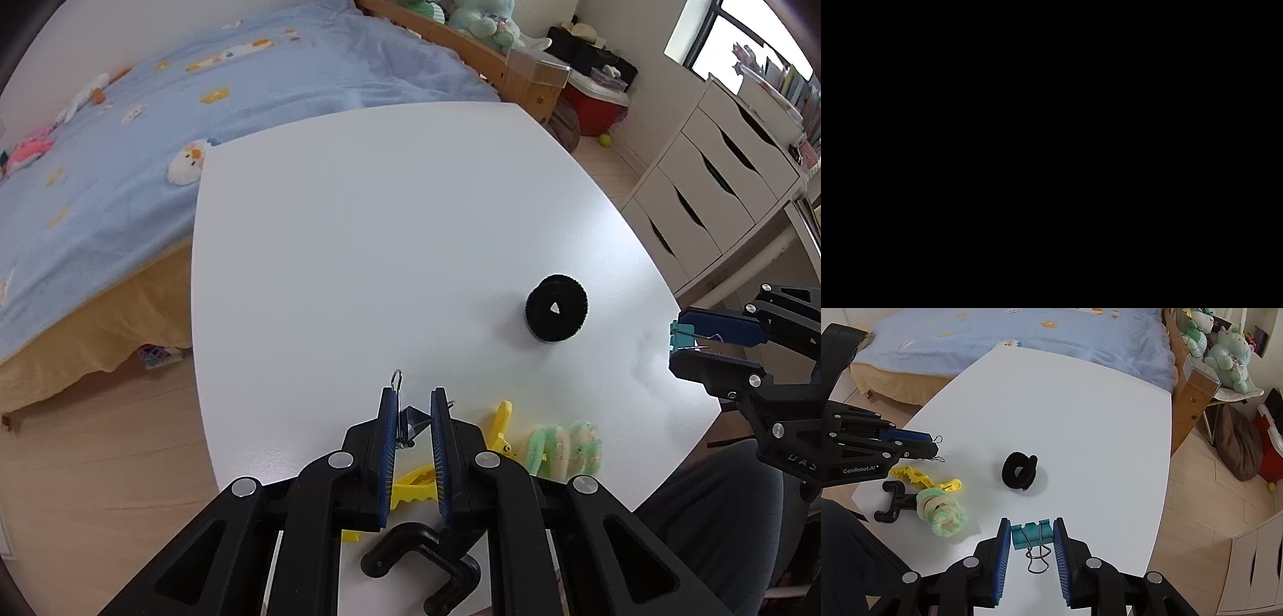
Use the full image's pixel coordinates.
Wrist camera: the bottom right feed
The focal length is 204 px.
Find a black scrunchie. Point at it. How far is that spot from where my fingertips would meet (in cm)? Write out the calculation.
Where the fingertips would meet: pixel (1031, 530), depth ≈ 12.9 cm
Black scrunchie: pixel (1020, 473), depth ≈ 18.2 cm
Forward = object depth - fingertip depth = 18.2 - 12.9 = 5.3 cm
Right of the fingertips ≈ -1.0 cm
Down from the fingertips ≈ -3.7 cm
Straight-line distance = √(forward² + right² + down²) = √(5.3² + (-1.0)² + (-3.7)²) = 6.5 cm
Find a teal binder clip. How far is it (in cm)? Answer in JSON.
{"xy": [1031, 535], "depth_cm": 11.8}
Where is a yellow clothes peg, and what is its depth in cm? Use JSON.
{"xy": [924, 481], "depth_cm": 19.2}
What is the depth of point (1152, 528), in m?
0.16
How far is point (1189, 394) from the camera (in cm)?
25.0
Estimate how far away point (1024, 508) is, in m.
0.18
